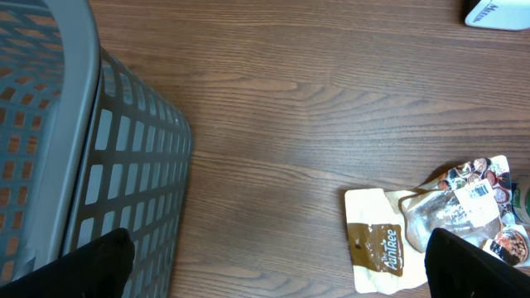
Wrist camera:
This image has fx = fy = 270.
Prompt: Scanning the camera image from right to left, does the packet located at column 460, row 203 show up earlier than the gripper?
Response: Yes.

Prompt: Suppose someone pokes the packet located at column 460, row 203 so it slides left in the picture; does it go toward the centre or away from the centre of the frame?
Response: Toward the centre.

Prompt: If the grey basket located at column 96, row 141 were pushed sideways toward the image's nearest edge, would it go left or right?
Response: Left.

